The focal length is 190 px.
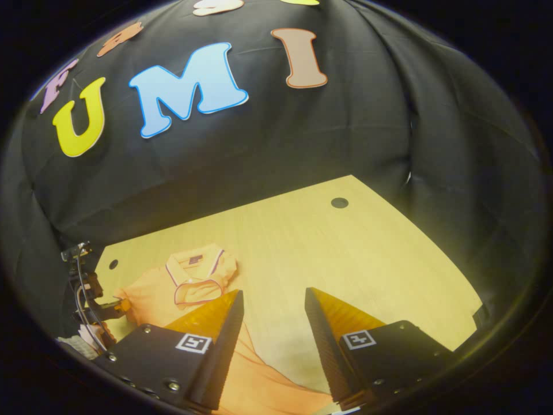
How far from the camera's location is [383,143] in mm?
554

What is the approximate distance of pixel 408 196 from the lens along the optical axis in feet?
1.97

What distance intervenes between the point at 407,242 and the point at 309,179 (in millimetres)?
411

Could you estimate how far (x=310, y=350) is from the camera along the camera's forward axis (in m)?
0.21

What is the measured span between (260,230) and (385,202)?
39.2 cm

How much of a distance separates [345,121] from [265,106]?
0.27 meters

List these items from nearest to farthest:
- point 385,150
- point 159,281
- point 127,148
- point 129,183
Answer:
point 159,281
point 127,148
point 129,183
point 385,150

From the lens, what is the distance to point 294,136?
1.788 feet

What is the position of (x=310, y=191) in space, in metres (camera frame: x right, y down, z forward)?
(0.118, -0.065, 0.639)

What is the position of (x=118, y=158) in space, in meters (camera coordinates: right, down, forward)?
(-0.529, -0.192, 0.430)

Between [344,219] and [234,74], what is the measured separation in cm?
56.5

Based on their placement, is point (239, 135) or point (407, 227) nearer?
point (407, 227)

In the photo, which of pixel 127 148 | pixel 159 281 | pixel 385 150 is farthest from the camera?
pixel 385 150

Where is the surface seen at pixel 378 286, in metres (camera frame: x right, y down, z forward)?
(0.197, 0.170, 0.286)

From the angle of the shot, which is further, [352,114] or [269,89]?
[352,114]

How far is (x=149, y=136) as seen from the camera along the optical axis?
431mm

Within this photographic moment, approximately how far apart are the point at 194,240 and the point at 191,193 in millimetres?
180

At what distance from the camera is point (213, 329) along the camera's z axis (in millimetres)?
80

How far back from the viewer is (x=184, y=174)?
529 mm

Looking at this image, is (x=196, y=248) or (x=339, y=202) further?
(x=339, y=202)

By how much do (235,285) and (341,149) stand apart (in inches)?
22.94

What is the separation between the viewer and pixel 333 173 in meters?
0.66

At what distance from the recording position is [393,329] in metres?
0.06
